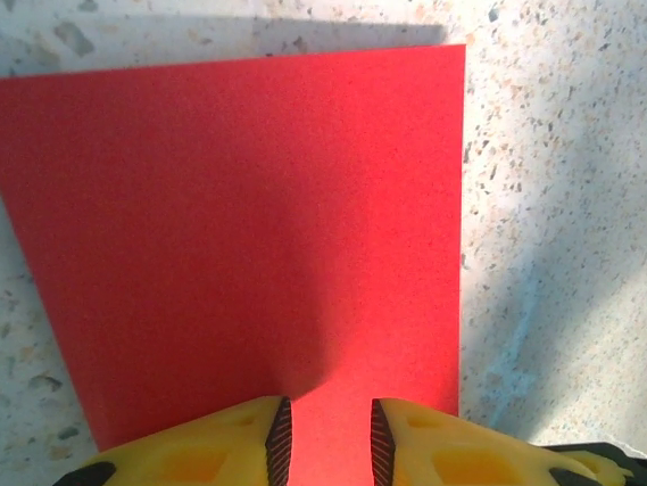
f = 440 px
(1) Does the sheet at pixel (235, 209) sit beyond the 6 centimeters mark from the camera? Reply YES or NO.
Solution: YES
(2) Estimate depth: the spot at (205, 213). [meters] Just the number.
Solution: 0.074
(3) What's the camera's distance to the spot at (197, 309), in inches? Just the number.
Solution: 3.1
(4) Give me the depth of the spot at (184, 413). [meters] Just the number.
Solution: 0.081
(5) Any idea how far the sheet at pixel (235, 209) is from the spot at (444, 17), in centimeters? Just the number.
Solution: 7.2
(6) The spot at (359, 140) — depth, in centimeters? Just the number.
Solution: 9.1
